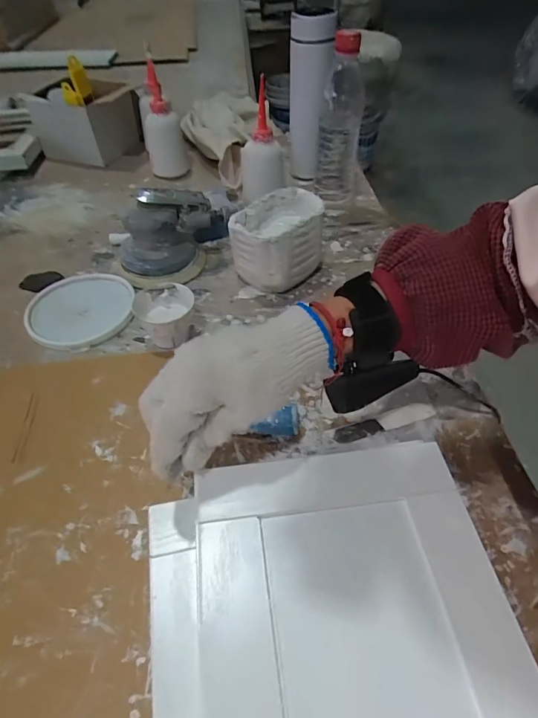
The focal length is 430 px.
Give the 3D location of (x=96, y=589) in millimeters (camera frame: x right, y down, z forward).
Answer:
(-122, 163, 305)

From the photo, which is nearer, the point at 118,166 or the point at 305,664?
the point at 305,664

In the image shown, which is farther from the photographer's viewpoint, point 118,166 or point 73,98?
point 118,166

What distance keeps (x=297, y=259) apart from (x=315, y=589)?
352 mm

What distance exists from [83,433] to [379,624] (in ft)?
0.936

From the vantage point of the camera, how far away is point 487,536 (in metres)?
0.327

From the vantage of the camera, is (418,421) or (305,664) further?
(418,421)

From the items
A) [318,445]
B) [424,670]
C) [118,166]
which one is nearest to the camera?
[424,670]

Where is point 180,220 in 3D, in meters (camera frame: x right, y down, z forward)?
(-0.107, -0.169, 0.526)

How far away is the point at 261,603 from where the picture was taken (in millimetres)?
257

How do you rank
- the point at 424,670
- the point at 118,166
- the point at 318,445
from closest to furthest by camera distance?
the point at 424,670
the point at 318,445
the point at 118,166

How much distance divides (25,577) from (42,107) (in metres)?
0.746

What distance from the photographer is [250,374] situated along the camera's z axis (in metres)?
0.266

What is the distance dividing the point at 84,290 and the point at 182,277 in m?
0.122

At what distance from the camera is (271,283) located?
20.00 inches

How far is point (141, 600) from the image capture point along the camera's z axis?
298 mm

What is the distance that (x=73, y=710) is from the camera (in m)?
0.259

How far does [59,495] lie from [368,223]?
20.59 inches

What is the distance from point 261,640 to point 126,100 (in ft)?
2.780

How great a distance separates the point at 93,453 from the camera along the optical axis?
0.377 m

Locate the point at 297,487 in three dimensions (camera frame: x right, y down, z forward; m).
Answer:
(0.020, 0.090, 0.300)

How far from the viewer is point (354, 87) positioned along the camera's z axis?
55.9 cm

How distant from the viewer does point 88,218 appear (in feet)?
2.180
